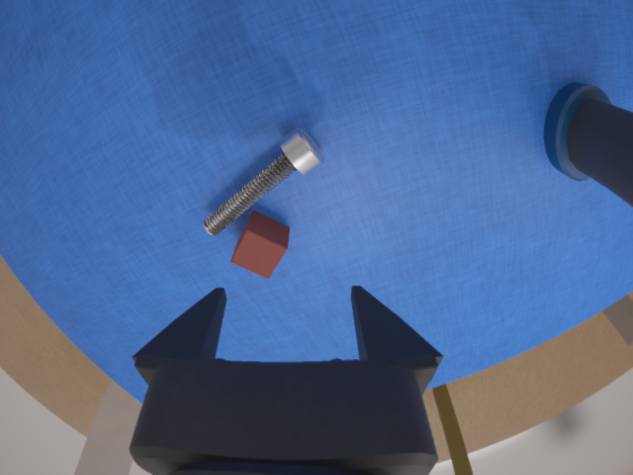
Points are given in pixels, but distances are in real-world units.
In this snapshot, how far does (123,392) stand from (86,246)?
2.043 feet

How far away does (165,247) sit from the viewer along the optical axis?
256 millimetres

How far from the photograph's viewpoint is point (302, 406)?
6.6cm

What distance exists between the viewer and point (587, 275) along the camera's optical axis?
293mm

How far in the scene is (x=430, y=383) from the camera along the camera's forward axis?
385 millimetres

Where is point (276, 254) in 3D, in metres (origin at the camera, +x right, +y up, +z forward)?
(-0.029, -0.013, 0.222)

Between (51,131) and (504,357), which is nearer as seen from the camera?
(51,131)

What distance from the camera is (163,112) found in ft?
0.638

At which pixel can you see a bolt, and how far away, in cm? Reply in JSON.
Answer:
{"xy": [268, 178], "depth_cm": 20.4}

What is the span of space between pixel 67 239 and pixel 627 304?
2.443 meters

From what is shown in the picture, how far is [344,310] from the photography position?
0.298 meters

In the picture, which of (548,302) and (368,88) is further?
(548,302)

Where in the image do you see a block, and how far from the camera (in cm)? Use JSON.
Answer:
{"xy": [261, 244], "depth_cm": 21.7}

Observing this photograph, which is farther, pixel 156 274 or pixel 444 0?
pixel 156 274

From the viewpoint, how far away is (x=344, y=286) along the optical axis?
28.2cm

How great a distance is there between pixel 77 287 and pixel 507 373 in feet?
7.997

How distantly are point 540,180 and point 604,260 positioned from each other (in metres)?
0.207

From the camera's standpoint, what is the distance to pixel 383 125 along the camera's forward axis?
20.6cm

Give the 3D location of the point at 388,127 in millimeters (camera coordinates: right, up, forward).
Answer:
(51, 79, 206)
